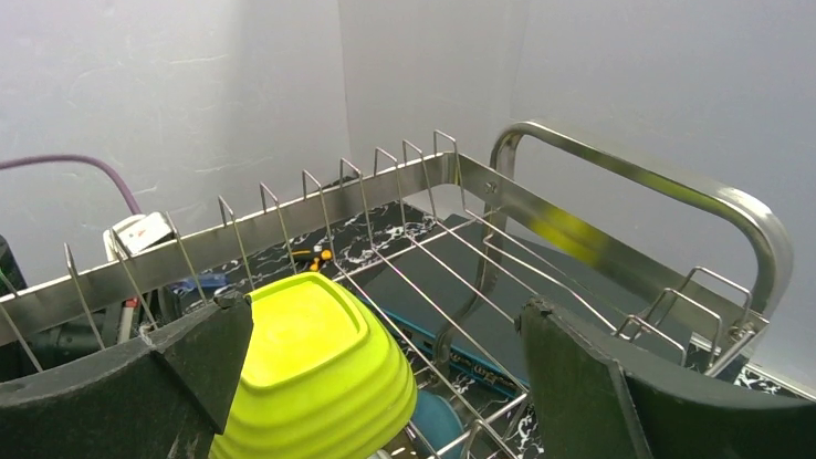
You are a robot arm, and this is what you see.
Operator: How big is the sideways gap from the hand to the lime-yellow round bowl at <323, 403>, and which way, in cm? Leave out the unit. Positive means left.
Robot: 2.7
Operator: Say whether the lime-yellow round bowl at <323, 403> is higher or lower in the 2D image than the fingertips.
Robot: lower
